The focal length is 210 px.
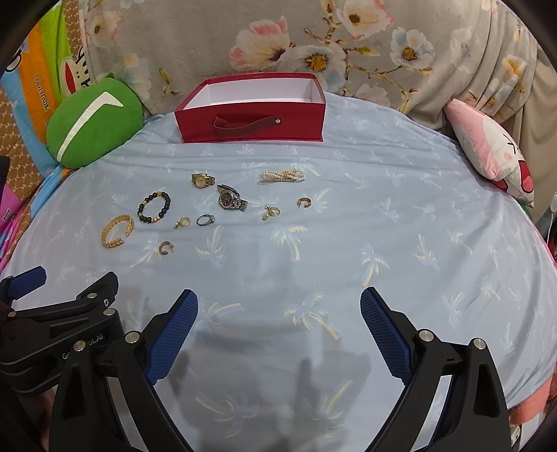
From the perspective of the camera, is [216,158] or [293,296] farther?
[216,158]

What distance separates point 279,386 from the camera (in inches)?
5.64

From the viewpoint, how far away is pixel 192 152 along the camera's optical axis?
402mm

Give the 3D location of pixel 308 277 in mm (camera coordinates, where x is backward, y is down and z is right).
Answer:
(-214, 44, 28)

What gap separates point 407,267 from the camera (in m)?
0.221

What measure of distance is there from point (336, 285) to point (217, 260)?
0.425 ft

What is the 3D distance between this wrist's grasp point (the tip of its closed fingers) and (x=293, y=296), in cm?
7.6

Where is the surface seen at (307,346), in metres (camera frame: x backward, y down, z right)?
(-0.167, 0.097, 0.024)

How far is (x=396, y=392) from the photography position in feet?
0.427

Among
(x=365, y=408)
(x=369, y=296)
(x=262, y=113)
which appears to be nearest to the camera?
(x=369, y=296)

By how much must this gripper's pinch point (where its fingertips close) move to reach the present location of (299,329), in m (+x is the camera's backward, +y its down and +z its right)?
(-0.048, 0.048, 0.016)

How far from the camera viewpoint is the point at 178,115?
1.249ft

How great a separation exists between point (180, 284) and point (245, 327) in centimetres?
8.4

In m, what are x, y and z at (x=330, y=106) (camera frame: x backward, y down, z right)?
(-0.542, -0.374, 0.147)

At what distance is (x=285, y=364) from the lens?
0.157 meters

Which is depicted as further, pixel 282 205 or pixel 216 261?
pixel 282 205

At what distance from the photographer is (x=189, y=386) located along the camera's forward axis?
13.8 centimetres

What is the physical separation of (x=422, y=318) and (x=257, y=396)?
176 millimetres

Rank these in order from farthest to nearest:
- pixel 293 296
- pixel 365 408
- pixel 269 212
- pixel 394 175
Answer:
pixel 394 175, pixel 269 212, pixel 293 296, pixel 365 408

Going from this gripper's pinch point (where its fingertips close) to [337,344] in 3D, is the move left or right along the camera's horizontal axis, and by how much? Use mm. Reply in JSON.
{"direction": "right", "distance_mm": 49}

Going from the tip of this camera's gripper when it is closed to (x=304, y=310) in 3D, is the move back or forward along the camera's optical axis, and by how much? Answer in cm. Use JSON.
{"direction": "forward", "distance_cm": 6.1}

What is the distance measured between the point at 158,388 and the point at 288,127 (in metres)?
0.476

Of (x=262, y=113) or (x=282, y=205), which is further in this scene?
(x=262, y=113)

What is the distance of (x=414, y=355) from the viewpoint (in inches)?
2.34

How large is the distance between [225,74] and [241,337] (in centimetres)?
69.1

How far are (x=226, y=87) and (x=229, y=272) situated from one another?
58.5 cm

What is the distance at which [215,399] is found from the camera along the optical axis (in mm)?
132
